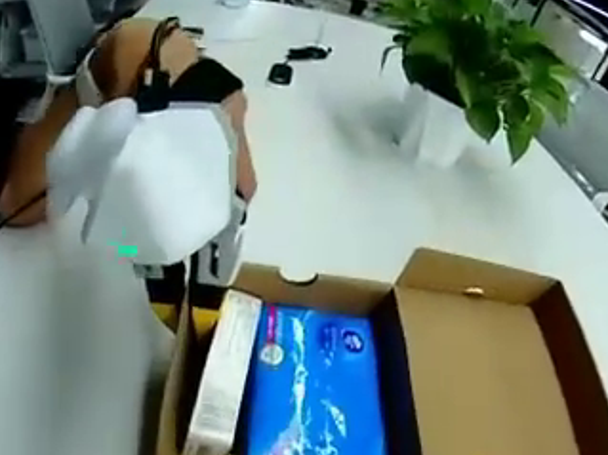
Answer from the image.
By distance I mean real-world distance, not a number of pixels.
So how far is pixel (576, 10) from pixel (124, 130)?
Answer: ~261 inches.
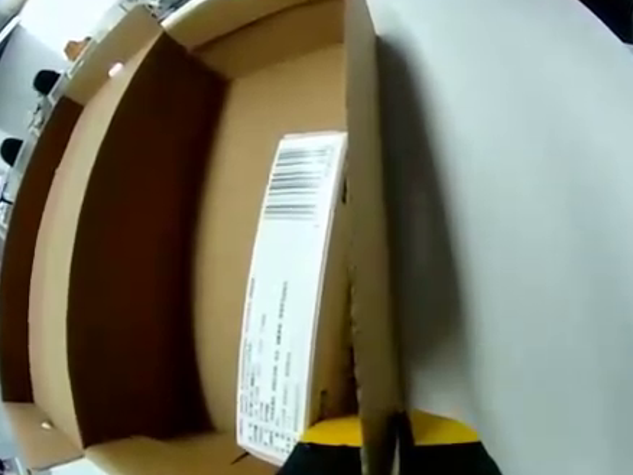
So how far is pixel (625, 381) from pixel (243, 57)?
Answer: ~14 inches.
